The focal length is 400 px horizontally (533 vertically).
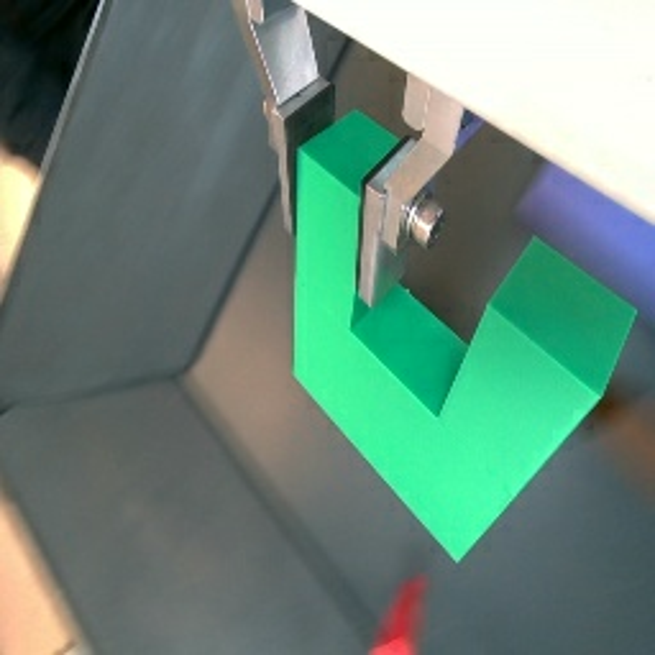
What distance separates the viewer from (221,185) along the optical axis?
409 millimetres

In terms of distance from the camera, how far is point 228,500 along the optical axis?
462 mm

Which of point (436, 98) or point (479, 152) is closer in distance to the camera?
point (436, 98)

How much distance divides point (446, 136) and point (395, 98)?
0.354 meters

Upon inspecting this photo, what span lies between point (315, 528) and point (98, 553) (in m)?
0.233

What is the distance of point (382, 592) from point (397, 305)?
1.124 feet

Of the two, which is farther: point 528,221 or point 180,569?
point 180,569

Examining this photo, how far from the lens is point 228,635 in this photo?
40.4 centimetres

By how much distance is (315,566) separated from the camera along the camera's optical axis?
0.445 metres

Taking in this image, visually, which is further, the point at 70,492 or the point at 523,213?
the point at 70,492

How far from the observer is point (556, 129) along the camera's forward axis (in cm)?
6.6

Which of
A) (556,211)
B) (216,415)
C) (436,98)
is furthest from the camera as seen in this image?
(216,415)

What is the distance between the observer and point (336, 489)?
1.457ft

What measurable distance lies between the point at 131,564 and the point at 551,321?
45.1 cm

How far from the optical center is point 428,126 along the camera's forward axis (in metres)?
0.101

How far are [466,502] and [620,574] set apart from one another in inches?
12.11

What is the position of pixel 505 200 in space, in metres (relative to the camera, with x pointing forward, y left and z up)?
(0.377, -0.176, 0.090)

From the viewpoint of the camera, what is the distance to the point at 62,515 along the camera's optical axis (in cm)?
42.7

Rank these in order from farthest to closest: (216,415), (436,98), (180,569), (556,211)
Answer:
(216,415) > (180,569) > (556,211) > (436,98)

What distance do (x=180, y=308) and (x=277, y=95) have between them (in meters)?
0.387

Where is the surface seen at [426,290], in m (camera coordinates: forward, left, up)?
(0.406, -0.108, 0.028)

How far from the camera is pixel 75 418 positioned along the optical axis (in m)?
0.472

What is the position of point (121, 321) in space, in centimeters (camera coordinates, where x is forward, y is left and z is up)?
(43.5, 21.7, 0.5)
